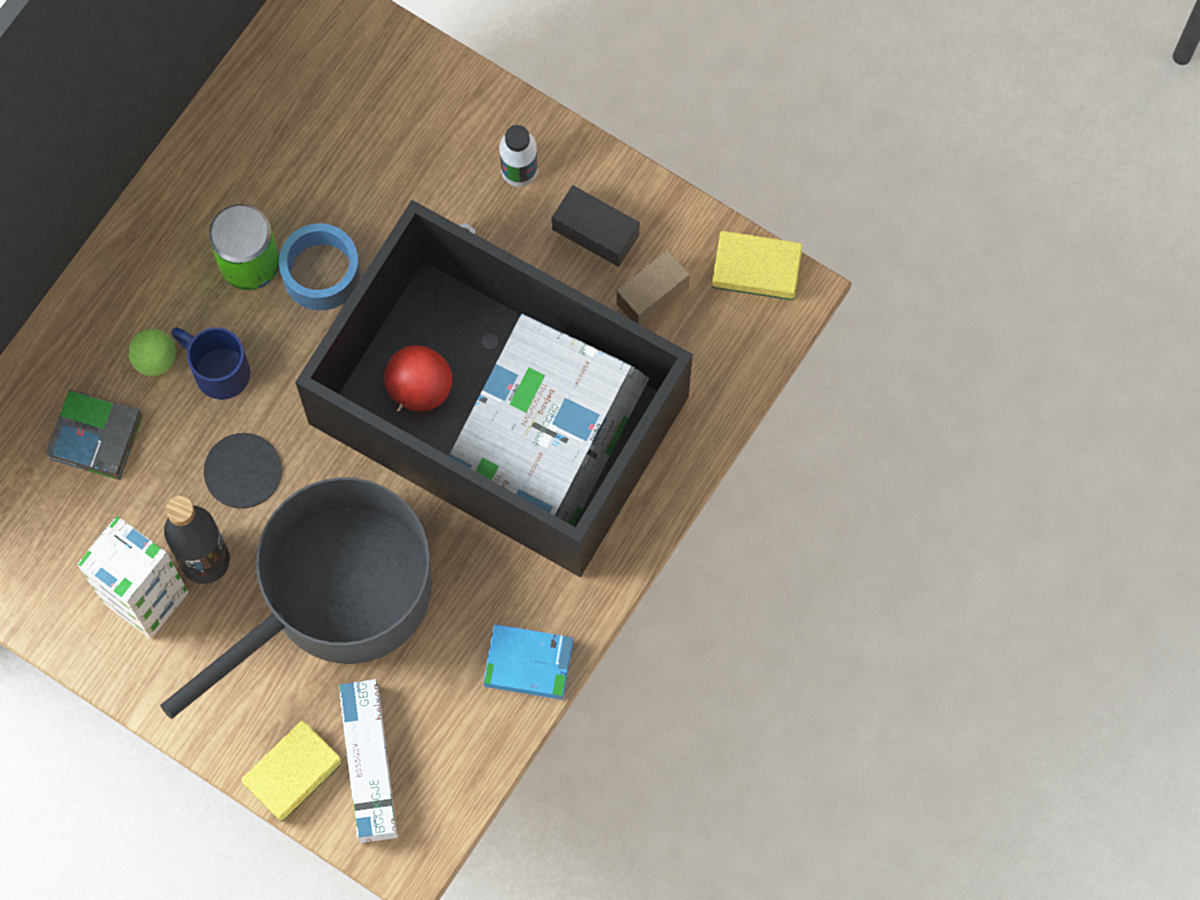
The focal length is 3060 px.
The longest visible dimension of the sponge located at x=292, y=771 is 0.10 m.
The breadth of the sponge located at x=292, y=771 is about 0.07 m.
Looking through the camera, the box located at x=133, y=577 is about 3.45 m away.
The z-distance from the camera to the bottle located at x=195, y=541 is 3.49 m.
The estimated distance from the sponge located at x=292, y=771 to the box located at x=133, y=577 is 0.30 m.
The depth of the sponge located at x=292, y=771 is 3.55 m.
